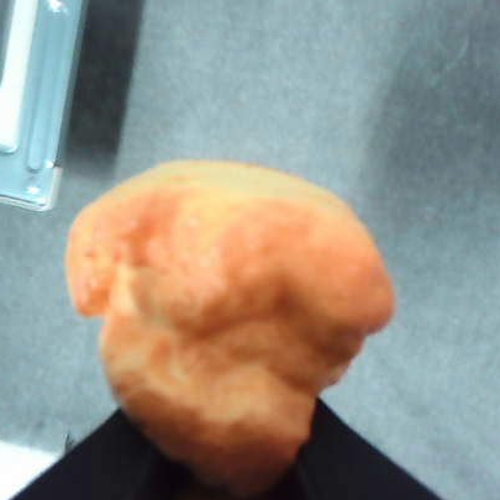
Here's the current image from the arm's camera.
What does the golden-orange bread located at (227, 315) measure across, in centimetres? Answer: About 5 centimetres, judging by the image.
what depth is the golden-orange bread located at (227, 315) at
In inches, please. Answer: 3 inches or so.
